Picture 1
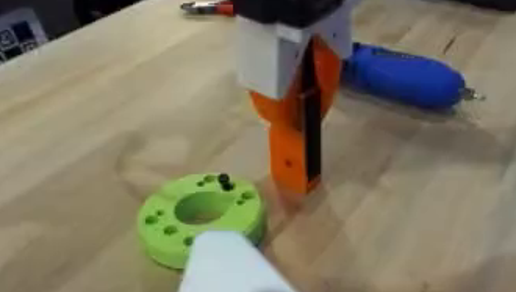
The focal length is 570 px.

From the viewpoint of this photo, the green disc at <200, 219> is 430 mm away.
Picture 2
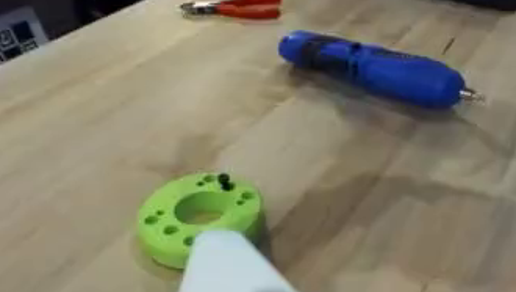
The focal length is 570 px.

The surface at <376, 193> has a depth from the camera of 445 mm.
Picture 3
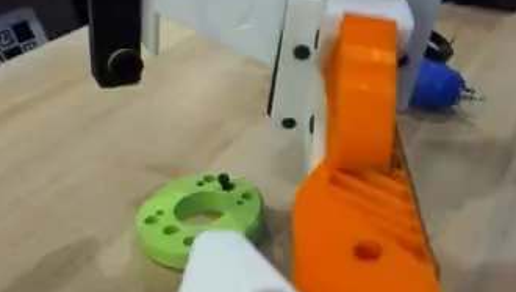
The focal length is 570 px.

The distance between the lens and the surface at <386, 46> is 186 mm.
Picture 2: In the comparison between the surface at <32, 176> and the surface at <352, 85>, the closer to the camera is the surface at <32, 176>.
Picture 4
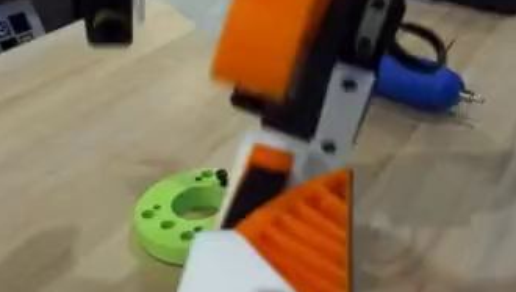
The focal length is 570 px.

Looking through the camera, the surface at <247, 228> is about 171 mm away.
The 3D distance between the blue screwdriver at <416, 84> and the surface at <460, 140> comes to 68 mm.
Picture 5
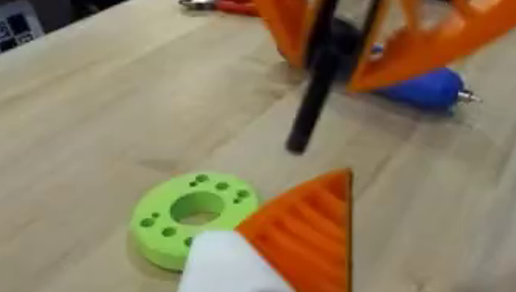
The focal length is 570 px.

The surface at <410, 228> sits 410 mm from the camera.
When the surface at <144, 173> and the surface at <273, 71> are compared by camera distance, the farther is the surface at <273, 71>.
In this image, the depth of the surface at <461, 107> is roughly 549 mm.
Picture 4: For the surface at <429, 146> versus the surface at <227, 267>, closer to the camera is the surface at <227, 267>.
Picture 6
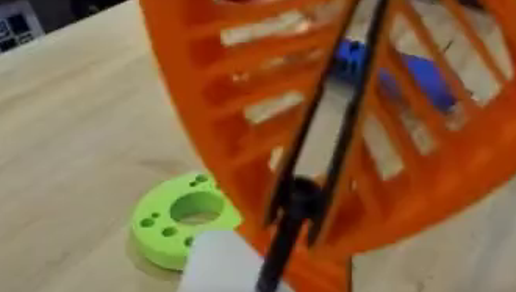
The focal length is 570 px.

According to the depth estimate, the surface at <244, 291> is 130 mm from the camera.
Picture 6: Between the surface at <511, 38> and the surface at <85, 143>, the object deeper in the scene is the surface at <85, 143>.
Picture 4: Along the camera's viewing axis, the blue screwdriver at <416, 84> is 523 mm out.
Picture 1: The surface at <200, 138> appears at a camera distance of 527 mm.
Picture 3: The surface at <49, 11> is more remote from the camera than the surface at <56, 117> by 2859 mm.
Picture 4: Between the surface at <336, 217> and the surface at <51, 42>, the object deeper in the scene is the surface at <51, 42>.
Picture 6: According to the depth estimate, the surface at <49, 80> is 623 mm from the camera.
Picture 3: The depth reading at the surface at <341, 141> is 180 mm.
